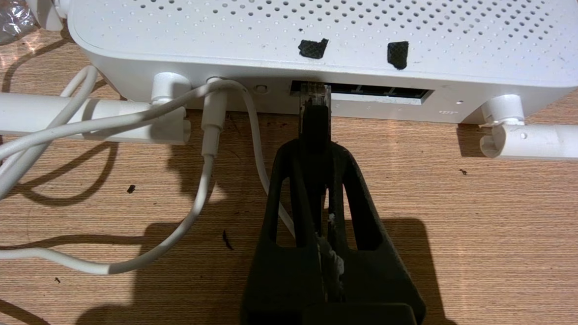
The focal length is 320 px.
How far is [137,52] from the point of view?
10.5 cm

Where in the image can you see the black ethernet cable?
[316, 120]

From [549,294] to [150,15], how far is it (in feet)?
0.60

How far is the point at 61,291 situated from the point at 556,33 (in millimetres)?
208

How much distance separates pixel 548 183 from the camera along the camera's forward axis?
5.57 inches

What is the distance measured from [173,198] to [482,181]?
132mm

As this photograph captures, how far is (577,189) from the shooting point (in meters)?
0.14

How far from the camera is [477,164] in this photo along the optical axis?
141mm

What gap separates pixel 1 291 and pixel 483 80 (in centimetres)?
18.7

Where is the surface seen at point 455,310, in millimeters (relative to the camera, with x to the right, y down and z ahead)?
(63, 56, 119)

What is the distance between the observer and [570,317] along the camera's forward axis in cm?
12.2

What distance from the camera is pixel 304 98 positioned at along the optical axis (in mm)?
114

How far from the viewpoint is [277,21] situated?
11.2 centimetres

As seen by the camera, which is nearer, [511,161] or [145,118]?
[145,118]

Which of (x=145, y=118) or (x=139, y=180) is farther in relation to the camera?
(x=139, y=180)

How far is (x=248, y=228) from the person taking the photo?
124mm

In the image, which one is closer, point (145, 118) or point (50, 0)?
point (145, 118)

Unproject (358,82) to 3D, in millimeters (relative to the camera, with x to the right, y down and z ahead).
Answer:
(25, -29, 115)
